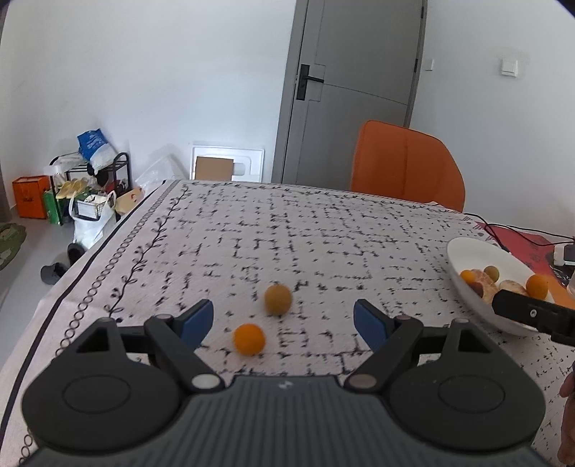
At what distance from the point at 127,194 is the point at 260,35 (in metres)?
1.275

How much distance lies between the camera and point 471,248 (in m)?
0.344

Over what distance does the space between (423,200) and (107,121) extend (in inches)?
75.48

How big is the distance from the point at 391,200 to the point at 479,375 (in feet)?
1.772

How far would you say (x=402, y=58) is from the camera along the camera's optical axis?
135.6cm

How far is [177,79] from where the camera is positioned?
1355 millimetres

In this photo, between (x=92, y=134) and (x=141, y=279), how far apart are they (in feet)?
5.660

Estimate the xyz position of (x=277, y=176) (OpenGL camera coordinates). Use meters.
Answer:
(-0.054, 0.417, -1.737)

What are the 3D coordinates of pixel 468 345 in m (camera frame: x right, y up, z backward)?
(0.066, -0.038, -0.074)

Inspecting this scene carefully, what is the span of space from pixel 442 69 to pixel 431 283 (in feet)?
5.143

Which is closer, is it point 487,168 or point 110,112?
point 487,168

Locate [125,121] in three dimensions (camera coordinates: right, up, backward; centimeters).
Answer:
(-107.8, 79.7, -143.7)

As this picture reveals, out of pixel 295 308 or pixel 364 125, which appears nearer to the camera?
pixel 295 308

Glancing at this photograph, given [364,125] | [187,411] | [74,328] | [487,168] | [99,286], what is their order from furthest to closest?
1. [487,168]
2. [364,125]
3. [99,286]
4. [74,328]
5. [187,411]

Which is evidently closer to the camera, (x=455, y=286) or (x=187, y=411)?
(x=187, y=411)

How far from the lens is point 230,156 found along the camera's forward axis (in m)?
1.634

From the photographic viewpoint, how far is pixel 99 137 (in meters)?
1.384

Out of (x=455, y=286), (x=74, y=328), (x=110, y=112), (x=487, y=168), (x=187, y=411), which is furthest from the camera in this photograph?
(x=110, y=112)

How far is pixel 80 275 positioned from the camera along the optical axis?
0.228m

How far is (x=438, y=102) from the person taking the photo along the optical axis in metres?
1.255

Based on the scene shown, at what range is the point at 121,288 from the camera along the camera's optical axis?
0.225m

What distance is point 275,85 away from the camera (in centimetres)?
144.0

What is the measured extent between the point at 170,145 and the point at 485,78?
6.160 ft
